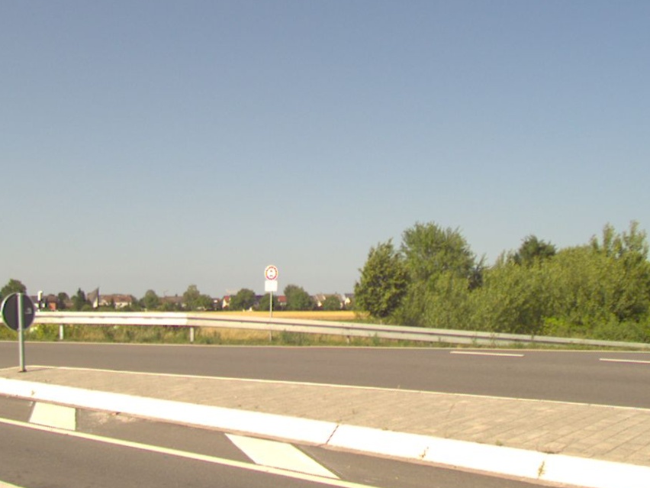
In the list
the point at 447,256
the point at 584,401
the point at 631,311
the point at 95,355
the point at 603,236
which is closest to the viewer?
the point at 584,401

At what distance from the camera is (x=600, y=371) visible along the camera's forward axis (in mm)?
13285

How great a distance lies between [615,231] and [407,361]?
2642cm

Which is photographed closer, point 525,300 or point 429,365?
point 429,365

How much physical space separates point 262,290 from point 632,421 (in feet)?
83.4

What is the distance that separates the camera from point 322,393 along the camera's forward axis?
9.24 m

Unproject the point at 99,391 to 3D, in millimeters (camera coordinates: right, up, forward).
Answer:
(-2947, -1868, 9654)

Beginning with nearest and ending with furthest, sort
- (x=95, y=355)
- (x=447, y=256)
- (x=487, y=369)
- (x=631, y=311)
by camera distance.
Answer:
(x=487, y=369) → (x=95, y=355) → (x=631, y=311) → (x=447, y=256)

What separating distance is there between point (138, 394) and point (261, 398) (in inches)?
66.6

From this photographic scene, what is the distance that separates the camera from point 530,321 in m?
34.4

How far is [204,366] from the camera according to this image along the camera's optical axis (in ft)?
44.9

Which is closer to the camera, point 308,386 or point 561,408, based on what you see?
point 561,408

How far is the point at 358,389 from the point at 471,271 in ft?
204

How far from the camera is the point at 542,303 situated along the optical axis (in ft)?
120

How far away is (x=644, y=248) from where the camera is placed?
38.8 meters

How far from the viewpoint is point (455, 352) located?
16773 mm

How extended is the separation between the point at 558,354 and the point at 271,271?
1775 cm

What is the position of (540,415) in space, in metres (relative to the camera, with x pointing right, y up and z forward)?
(2.17, -1.69, 7.90)

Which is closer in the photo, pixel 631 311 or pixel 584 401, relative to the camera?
pixel 584 401

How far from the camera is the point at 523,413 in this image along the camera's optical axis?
26.0ft

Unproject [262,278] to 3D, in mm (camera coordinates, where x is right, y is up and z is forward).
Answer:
(-2730, -1441, 32459)

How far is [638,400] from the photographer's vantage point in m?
10.1

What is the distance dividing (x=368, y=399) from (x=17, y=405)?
174 inches
